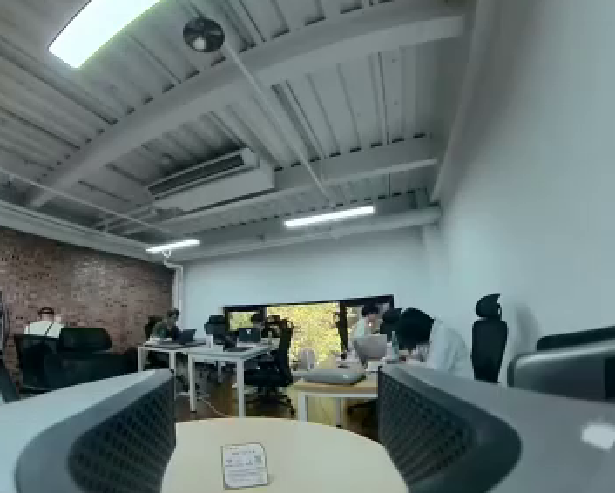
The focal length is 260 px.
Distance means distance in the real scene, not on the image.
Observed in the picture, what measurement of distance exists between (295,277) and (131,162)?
322.9 cm

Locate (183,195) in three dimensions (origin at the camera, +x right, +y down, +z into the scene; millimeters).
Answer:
(-1463, -604, 2879)

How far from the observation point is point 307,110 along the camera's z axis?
7.321 ft

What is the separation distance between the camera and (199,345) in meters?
3.471

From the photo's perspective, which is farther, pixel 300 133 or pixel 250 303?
pixel 250 303

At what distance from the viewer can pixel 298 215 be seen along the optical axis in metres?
4.585

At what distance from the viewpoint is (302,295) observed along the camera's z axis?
183.83 inches

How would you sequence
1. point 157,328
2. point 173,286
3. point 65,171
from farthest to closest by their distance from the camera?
point 173,286
point 157,328
point 65,171

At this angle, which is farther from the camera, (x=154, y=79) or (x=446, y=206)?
(x=446, y=206)

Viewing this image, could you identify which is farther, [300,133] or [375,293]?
[375,293]

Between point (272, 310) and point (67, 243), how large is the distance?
12.711ft

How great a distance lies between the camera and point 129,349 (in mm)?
4186

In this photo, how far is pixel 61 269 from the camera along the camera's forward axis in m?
3.183

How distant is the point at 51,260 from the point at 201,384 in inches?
124.68

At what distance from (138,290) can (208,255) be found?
163.4 centimetres

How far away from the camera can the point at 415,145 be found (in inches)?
106.38

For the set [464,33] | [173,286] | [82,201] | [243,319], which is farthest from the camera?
[173,286]

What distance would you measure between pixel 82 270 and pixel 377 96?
16.363 feet

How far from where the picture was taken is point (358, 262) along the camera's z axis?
4.466 metres

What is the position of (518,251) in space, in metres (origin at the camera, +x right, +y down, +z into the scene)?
(1.388, 0.040, 1.522)

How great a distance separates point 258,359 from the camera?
3.332 m

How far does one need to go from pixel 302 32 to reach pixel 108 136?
1906 millimetres

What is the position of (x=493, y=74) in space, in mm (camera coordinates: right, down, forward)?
(1176, -1039, 1291)
